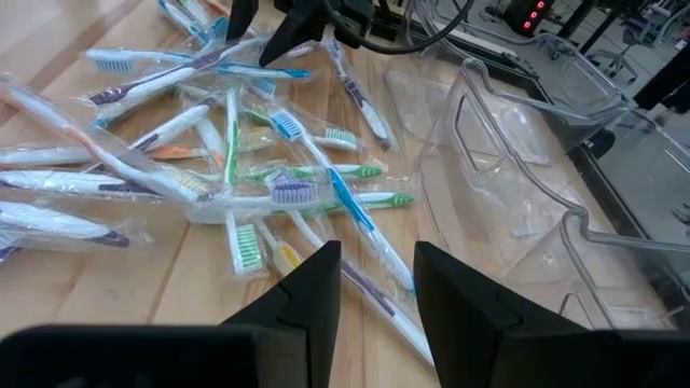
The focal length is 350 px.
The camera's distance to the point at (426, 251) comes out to 97 mm.
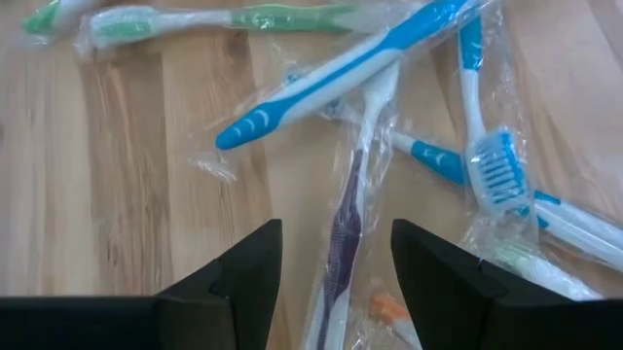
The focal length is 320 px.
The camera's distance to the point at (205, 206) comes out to 134 mm.
